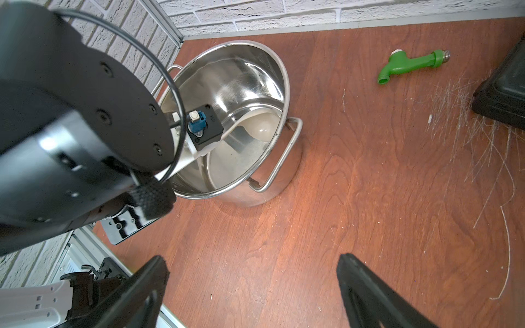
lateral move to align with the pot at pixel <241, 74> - 3.1 cm left
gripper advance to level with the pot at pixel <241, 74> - 38.2 cm
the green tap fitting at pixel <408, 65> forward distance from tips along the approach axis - 32.7 cm
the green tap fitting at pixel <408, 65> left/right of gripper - right
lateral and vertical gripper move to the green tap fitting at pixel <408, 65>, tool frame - 29.0 cm right / 8.3 cm up
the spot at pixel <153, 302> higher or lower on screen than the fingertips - lower
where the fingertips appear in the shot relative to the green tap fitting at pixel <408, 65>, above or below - below
